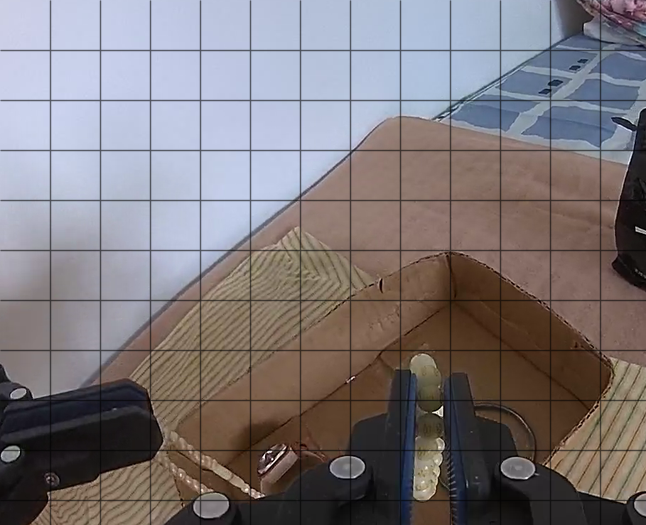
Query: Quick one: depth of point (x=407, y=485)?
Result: 3.0 inches
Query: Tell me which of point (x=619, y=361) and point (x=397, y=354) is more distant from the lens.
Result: Point (x=397, y=354)
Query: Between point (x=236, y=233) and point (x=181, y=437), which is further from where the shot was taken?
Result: Point (x=236, y=233)
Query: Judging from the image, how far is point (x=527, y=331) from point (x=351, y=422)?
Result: 5.7 inches
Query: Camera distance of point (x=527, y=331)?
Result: 11.0 inches
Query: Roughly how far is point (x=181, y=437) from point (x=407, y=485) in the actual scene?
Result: 10.0 inches
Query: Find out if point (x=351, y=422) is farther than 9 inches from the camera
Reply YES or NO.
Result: YES
